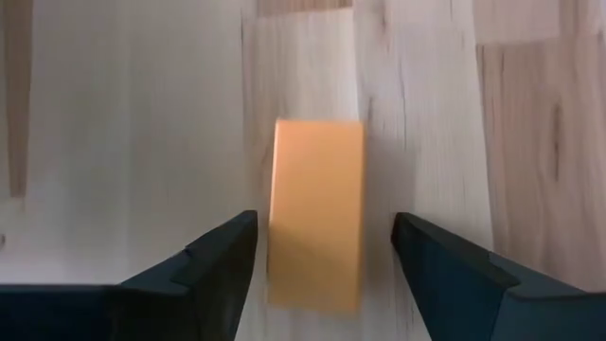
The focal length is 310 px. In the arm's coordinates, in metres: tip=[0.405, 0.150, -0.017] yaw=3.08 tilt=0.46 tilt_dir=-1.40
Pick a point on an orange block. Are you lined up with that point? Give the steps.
Orange block: at (316, 213)
Going straight down, the gripper lands at: (333, 226)
Offset right in the image ≈ -0.004 m
Offset up in the image ≈ 0.005 m
Image right, in the arm's axes = (cos(yaw), sin(yaw)) = (cos(3.08), sin(3.08)) = (-0.998, 0.062)
Image up, in the arm's axes = (-sin(yaw), cos(yaw)) = (-0.062, -0.998)
Move = offset right * image right + offset up * image up = -0.004 * (-0.998, 0.062) + 0.005 * (-0.062, -0.998) = (0.004, -0.005) m
New position = tip + move = (0.405, 0.150) + (0.004, -0.005) = (0.409, 0.145) m
Distance to move = sqrt(0.004^2 + (-0.005)^2) = 0.006 m
Lined up (within 0.02 m)? 0.006 < 0.02, so yes
